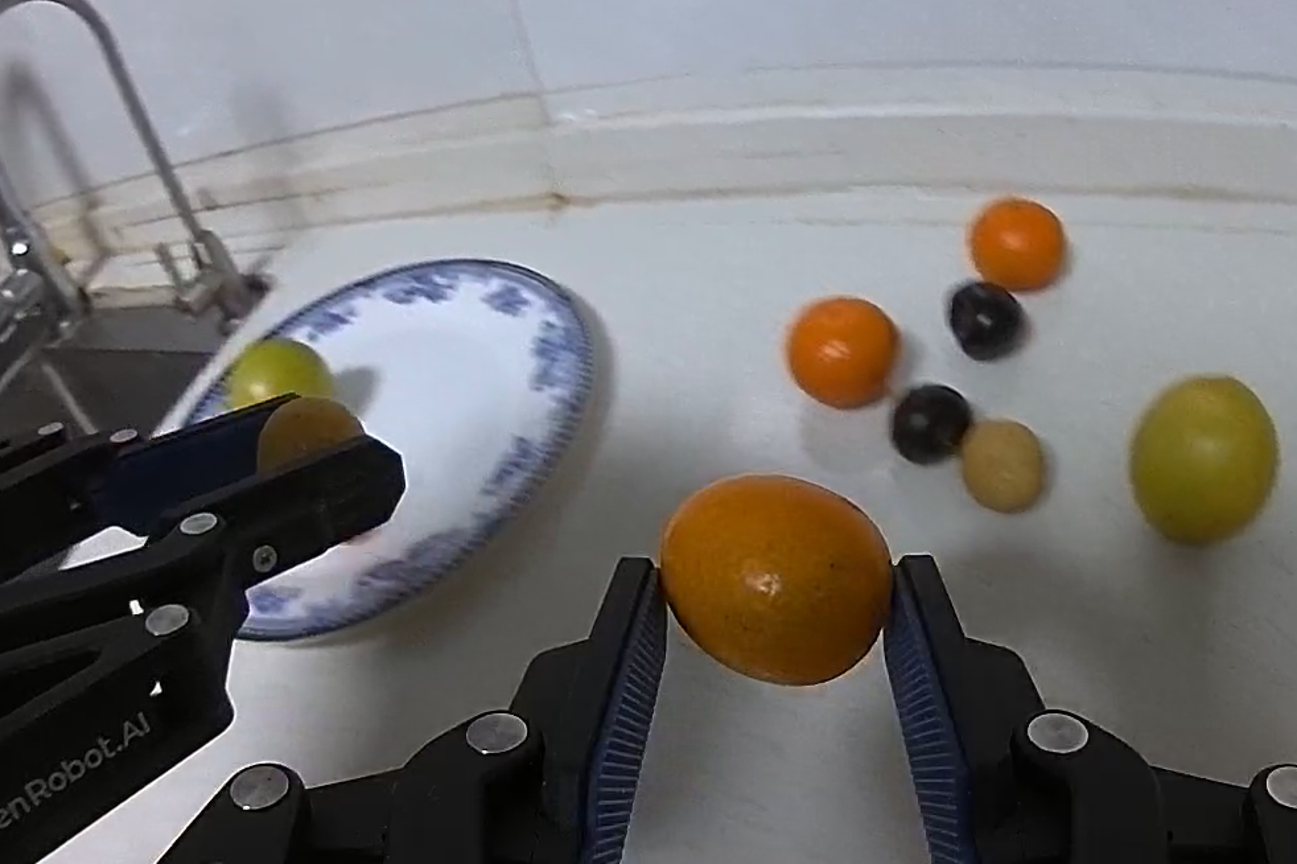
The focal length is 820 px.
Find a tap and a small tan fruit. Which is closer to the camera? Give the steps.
Tap: pixel (151, 139), depth ≈ 36.3 cm
Small tan fruit: pixel (999, 463), depth ≈ 23.7 cm
Compare the depths: 23.7 < 36.3
Answer: small tan fruit
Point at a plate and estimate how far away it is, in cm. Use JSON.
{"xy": [550, 349], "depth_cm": 32.6}
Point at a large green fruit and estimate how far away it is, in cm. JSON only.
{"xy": [1199, 457], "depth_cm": 20.5}
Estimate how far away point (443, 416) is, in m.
0.315
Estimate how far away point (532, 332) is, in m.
0.340
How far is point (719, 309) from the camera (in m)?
0.349
